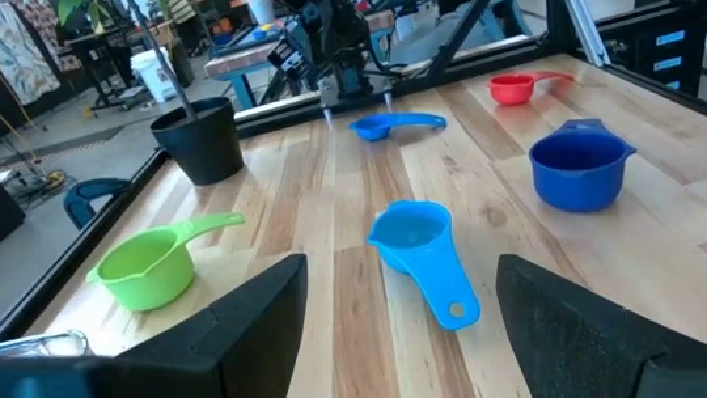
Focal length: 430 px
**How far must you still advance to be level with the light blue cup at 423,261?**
0.181 meters

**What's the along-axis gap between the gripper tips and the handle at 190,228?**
0.280 meters

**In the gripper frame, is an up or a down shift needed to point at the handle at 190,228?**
down

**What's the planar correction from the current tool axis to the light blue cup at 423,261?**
right: 0.029 meters, then down: 0.092 meters

